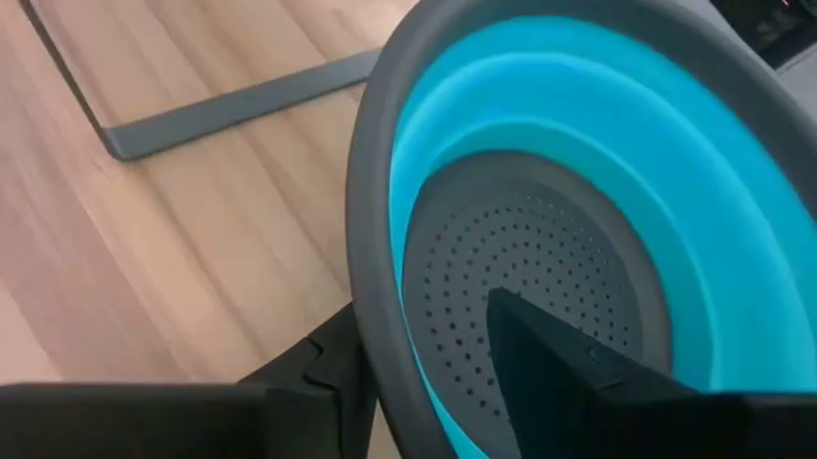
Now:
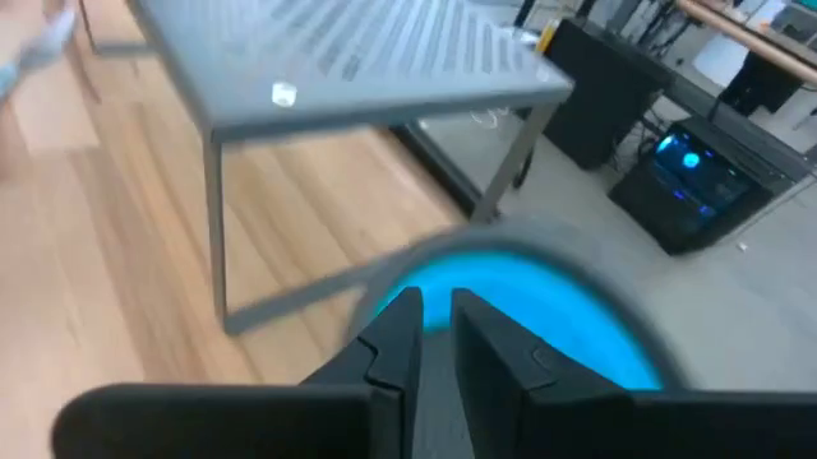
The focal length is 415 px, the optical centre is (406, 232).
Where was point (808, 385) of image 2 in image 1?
hidden
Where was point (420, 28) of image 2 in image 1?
out of view
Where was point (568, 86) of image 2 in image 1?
out of view
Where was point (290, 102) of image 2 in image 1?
out of view
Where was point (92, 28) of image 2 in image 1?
out of view
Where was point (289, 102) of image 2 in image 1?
out of view
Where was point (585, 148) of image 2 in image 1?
out of view
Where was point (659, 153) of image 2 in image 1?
out of view
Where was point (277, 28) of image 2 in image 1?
out of view
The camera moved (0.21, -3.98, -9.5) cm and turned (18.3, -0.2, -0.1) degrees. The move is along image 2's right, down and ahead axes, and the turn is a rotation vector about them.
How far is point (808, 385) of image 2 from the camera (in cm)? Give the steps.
Same point in image 1: hidden, so can't triangulate
Estimated depth: about 174.4 cm
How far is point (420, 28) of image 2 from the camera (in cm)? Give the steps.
Same point in image 1: out of view, so can't triangulate
Estimated depth: about 24.4 cm
